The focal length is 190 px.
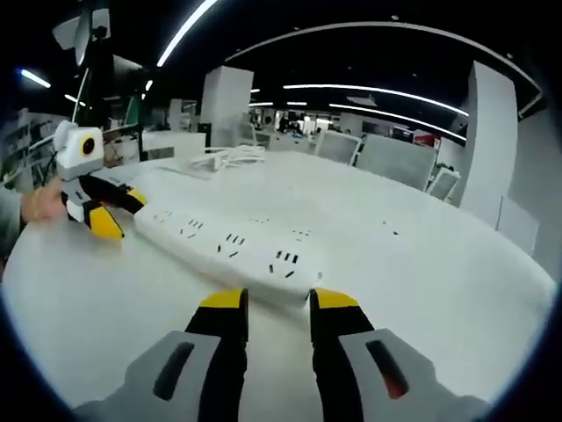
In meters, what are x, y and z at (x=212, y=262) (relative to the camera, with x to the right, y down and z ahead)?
(-0.055, 0.042, 0.140)

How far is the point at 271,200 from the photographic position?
1.040 ft

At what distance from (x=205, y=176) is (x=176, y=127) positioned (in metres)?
5.472

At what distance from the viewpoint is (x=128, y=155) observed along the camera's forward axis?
1328 mm

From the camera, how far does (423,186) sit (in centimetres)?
68.2

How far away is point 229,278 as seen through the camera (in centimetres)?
13.7

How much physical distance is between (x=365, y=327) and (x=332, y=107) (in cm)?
522.2

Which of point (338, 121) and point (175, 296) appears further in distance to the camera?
point (338, 121)

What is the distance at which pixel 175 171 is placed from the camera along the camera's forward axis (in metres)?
0.410

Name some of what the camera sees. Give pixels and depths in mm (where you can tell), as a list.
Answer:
- white desk (413,264): 187 mm
- coiled white cable (226,157)

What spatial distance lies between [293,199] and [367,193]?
8.98 inches

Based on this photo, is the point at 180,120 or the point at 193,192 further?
the point at 180,120

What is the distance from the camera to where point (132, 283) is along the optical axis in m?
0.110

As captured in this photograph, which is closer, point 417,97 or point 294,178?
point 294,178

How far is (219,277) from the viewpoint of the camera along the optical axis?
0.141 metres

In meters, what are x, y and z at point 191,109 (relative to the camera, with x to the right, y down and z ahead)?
(-2.585, -2.968, 4.452)

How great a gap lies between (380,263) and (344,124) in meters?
4.911

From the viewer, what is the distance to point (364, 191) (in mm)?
465
